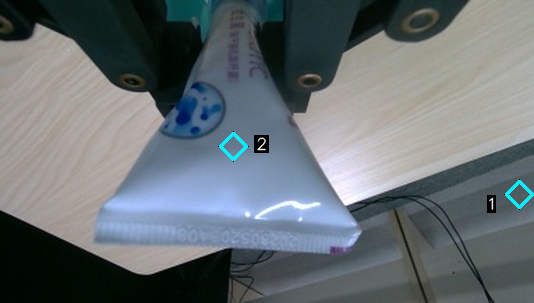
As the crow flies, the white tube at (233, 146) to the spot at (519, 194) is 174.2 centimetres.
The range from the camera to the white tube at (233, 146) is 5.9 centimetres.
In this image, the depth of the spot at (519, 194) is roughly 135.8 centimetres.
